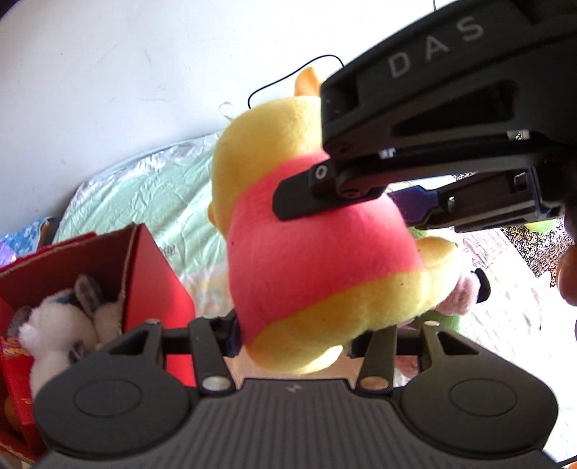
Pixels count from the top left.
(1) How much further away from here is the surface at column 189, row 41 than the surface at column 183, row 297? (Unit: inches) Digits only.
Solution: 5.2
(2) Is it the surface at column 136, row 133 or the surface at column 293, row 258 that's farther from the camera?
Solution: surface at column 136, row 133
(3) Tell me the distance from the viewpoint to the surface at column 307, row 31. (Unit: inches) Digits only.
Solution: 16.6
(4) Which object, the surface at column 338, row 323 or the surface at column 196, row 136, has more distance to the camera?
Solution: surface at column 196, row 136
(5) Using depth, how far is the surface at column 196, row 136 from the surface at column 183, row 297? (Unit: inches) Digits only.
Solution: 16.2
